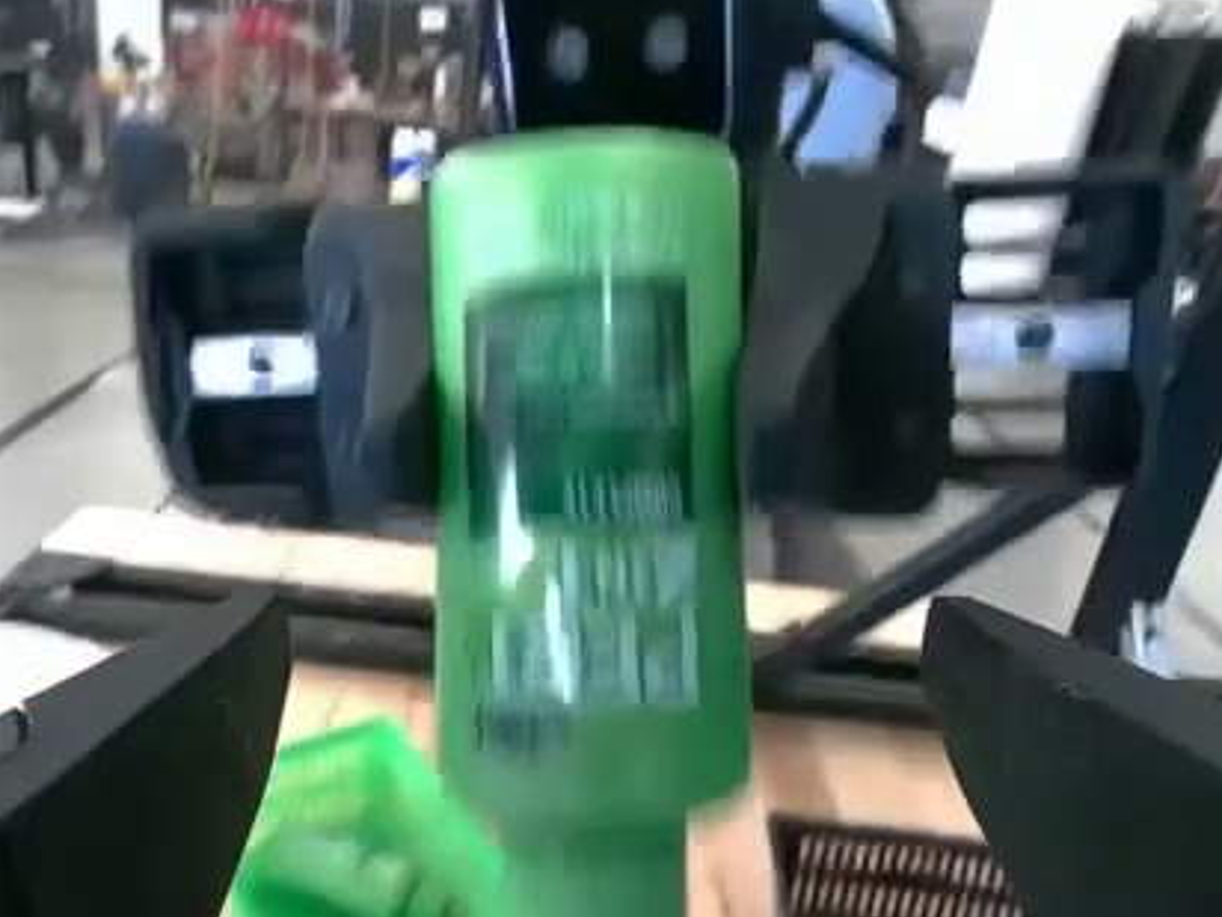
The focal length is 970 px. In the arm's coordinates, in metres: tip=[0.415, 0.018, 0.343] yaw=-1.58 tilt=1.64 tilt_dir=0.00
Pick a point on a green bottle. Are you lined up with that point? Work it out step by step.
Green bottle: pixel (585, 215)
Spot straight below the gripper: (610, 655)
Offset right in the picture ≈ -0.007 m
Offset up in the picture ≈ 0.014 m
Picture right, in the arm's axes = (cos(yaw), sin(yaw)) = (cos(-1.58), sin(-1.58)) = (-0.009, -1.000)
Picture up, in the arm's axes = (-sin(yaw), cos(yaw)) = (1.000, -0.009)
Move = offset right × picture right + offset up × picture up = -0.007 × (-0.009, -1.000) + 0.014 × (1.000, -0.009) = (0.014, 0.007) m
Target = tip + move = (0.415, 0.018) + (0.014, 0.007) = (0.429, 0.025) m
Distance to move = √(0.014² + 0.007²) = 0.016 m
Lined up (within 0.02 m)? 0.016 < 0.02, so yes
